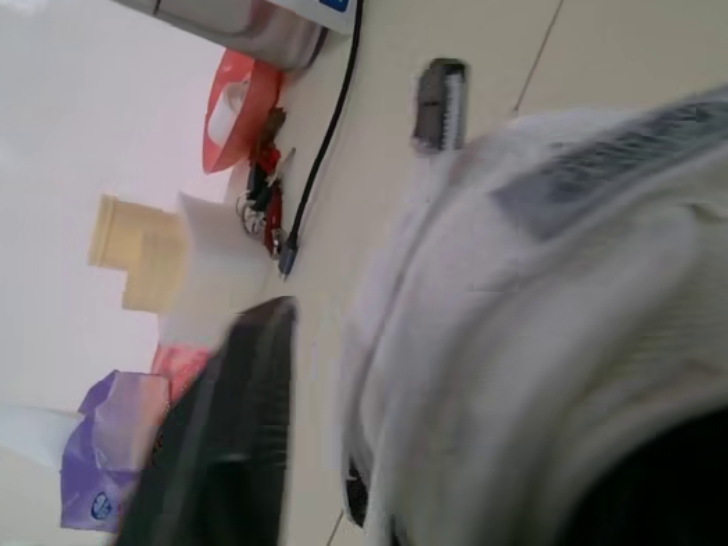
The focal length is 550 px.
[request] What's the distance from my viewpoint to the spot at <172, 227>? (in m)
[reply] 0.444 m
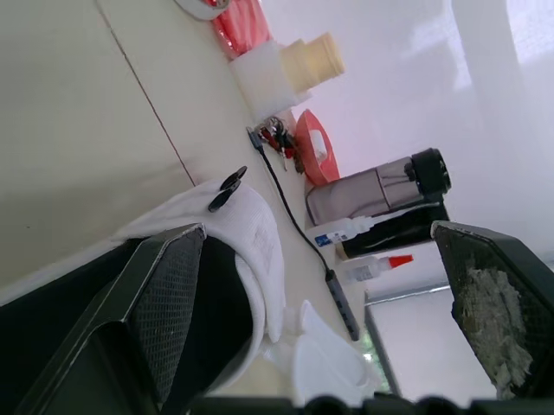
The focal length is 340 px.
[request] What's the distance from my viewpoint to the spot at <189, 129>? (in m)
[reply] 0.274 m
